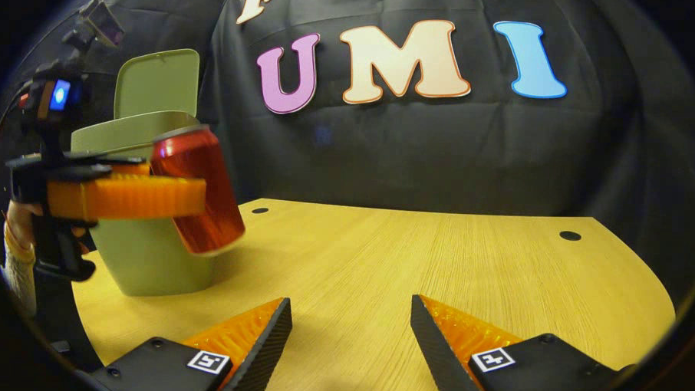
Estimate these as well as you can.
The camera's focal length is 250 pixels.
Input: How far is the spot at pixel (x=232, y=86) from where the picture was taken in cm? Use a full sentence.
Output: The camera sees the spot at pixel (x=232, y=86) at a depth of 86.1 centimetres.
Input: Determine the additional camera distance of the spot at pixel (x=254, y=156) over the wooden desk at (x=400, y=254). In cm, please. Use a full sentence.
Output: How much farther the spot at pixel (x=254, y=156) is than the wooden desk at (x=400, y=254) from the camera: 50.5 centimetres.
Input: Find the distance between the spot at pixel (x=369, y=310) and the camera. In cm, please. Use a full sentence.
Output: The picture puts the spot at pixel (x=369, y=310) at a depth of 26.8 centimetres.
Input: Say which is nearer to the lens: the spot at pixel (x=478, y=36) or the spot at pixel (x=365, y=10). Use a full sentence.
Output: Of the spot at pixel (x=478, y=36) and the spot at pixel (x=365, y=10), the camera is closer to the spot at pixel (x=478, y=36).
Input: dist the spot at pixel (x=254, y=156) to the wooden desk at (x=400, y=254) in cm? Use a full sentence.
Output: The distance of the spot at pixel (x=254, y=156) from the wooden desk at (x=400, y=254) is about 75.4 centimetres.
